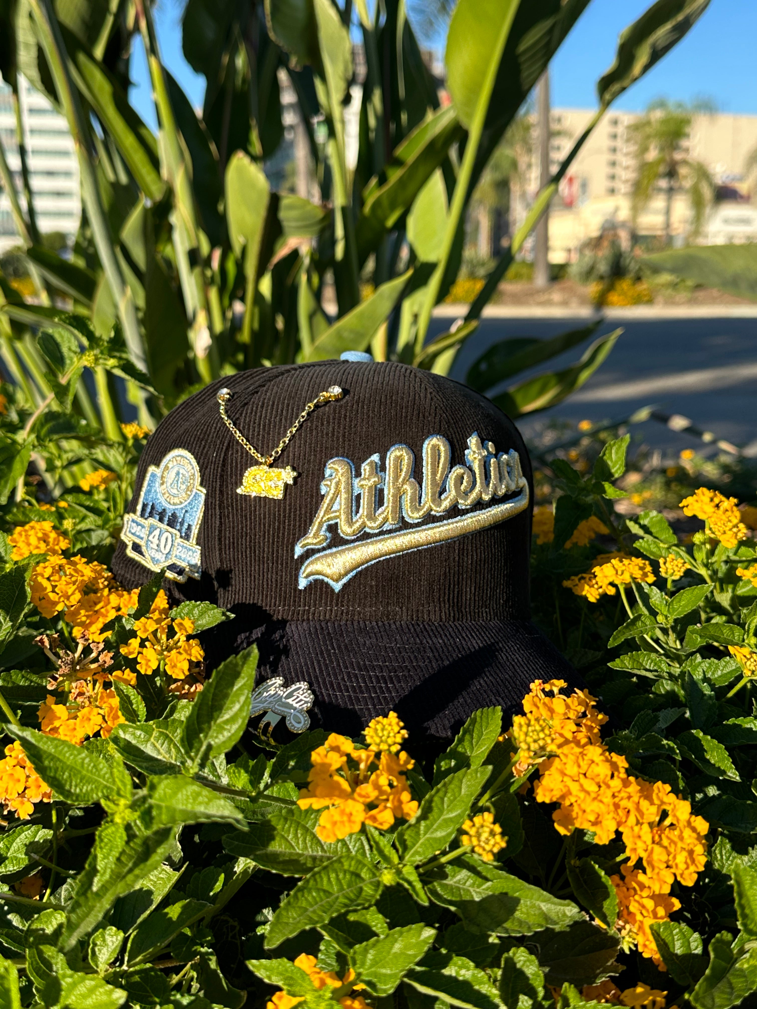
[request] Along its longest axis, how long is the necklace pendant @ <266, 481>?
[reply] 2.6 centimeters
